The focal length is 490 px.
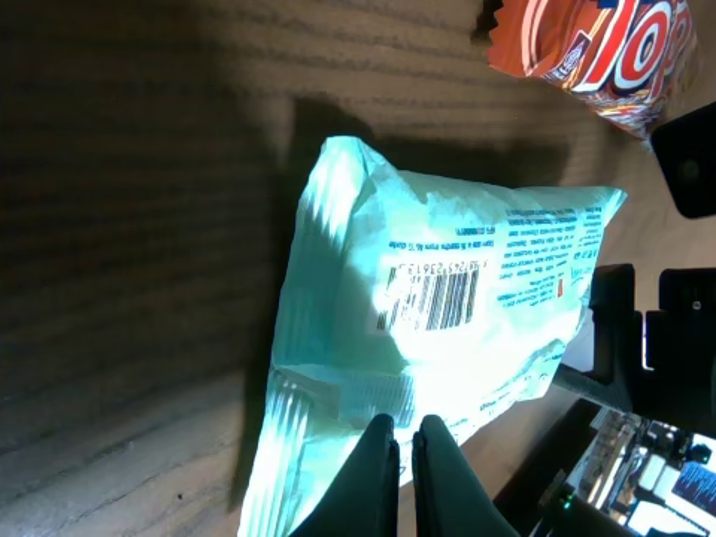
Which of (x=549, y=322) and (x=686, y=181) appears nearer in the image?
(x=549, y=322)

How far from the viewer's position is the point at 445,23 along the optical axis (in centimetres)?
9.6

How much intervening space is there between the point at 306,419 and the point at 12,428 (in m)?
0.046

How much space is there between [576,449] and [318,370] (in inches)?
15.34

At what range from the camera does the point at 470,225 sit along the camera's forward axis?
10.4cm

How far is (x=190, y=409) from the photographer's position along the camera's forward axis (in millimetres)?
89

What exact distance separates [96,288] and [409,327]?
0.058m

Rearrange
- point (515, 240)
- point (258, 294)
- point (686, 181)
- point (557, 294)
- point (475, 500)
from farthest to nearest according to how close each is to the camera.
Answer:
point (686, 181) → point (557, 294) → point (515, 240) → point (258, 294) → point (475, 500)

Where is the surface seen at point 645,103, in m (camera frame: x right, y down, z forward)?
(0.097, -0.056, 0.155)

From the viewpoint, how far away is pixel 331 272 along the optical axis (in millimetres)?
90

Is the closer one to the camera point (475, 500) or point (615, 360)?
point (475, 500)

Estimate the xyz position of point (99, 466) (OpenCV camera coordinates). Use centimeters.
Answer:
(-4.1, 3.1, 8.0)

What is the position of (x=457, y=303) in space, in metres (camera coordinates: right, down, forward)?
(0.023, 0.008, 0.110)

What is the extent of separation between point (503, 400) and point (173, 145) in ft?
0.397

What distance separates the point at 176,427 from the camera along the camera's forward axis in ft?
0.291

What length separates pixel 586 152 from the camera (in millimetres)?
192

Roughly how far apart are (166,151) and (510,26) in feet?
0.251

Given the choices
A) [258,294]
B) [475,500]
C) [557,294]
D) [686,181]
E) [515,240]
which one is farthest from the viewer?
[686,181]

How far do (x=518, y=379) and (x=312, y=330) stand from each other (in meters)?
0.084

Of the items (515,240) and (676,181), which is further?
(676,181)

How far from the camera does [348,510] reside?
6.1cm

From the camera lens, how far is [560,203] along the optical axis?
0.446ft

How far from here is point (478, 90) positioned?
0.114 m
